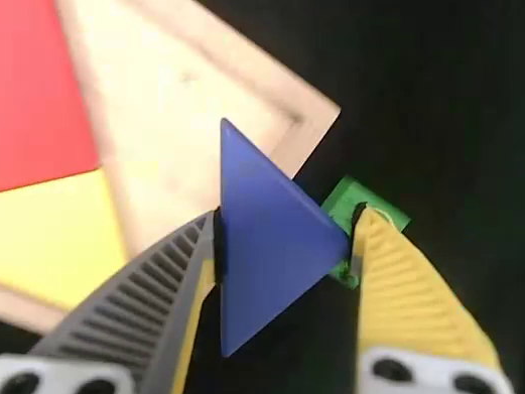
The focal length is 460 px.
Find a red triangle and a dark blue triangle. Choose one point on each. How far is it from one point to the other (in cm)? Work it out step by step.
Red triangle: pixel (3, 91), depth: about 13.5 cm
Dark blue triangle: pixel (270, 242), depth: about 12.1 cm
Offset in the image plane: about 8.8 cm
Depth offset = 13.5 - 12.1 = 1.4 cm
Total distance = sqrt(offset in the image plane^2 + depth offset^2) = sqrt(8.8^2 + 1.4^2) = 8.9 cm
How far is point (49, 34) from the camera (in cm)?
13.4
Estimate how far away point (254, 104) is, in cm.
16.3
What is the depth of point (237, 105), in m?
0.161
